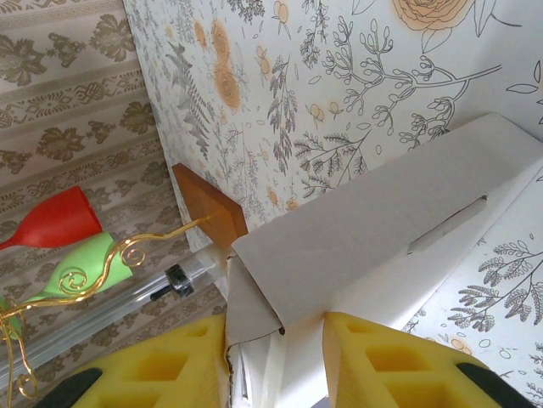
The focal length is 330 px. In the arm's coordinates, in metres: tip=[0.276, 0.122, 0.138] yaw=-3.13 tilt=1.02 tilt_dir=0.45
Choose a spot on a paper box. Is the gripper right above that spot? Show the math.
Paper box: pixel (366, 251)
Where the gripper would land: (278, 330)
Gap right in the image ≈ 0.000 m
Gap up in the image ≈ 0.014 m
Image right, in the arm's axes = (cos(yaw), sin(yaw)) = (cos(-3.13), sin(-3.13)) = (-1.000, -0.012)
Image up, in the arm's axes = (-sin(yaw), cos(yaw)) = (0.012, -1.000)
Move = gap right × image right + gap up × image up = 0.000 × (-1.000, -0.012) + 0.014 × (0.012, -1.000) = (0.000, -0.014) m
Target = tip + move = (0.276, 0.122) + (0.000, -0.014) = (0.276, 0.108) m
Length of the move = √(0.000² + (-0.014)²) = 0.014 m
Lined up (within 0.02 m)? 0.014 < 0.02, so yes
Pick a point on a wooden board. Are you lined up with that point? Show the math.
Wooden board: pixel (225, 227)
Where the gripper would land: (278, 330)
Gap right in the image ≈ -0.266 m
Gap up in the image ≈ -0.281 m (measured parallel to the ground, though from here the point appears above the landing spot)
Image right, in the arm's axes = (cos(yaw), sin(yaw)) = (cos(-3.13), sin(-3.13)) = (-1.000, -0.012)
Image up, in the arm's axes = (-sin(yaw), cos(yaw)) = (0.012, -1.000)
Move = gap right × image right + gap up × image up = -0.266 × (-1.000, -0.012) + (-0.281) × (0.012, -1.000) = (0.263, 0.284) m
Target = tip + move = (0.276, 0.122) + (0.263, 0.284) = (0.539, 0.406) m
Length of the move = √(0.263² + 0.284²) = 0.387 m
Lined up (within 0.02 m)? 0.387 ≥ 0.02, so no
